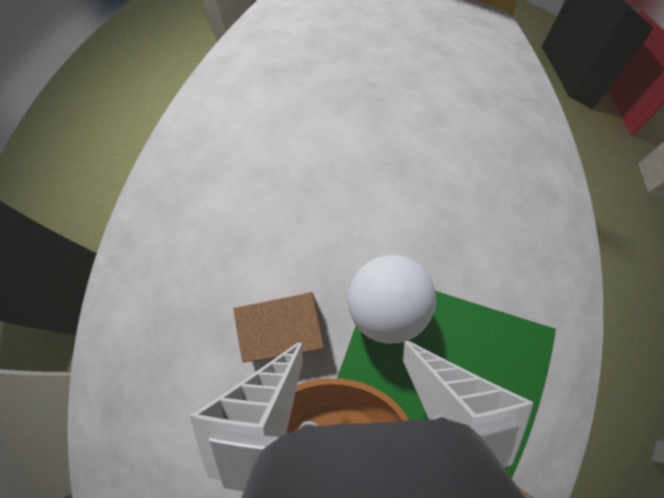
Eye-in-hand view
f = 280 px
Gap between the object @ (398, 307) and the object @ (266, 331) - 25 millimeters
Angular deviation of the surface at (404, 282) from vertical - 79°
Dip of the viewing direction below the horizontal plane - 71°
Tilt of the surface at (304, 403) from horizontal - 41°
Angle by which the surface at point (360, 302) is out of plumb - 37°
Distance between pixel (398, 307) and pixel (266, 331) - 104 millimeters
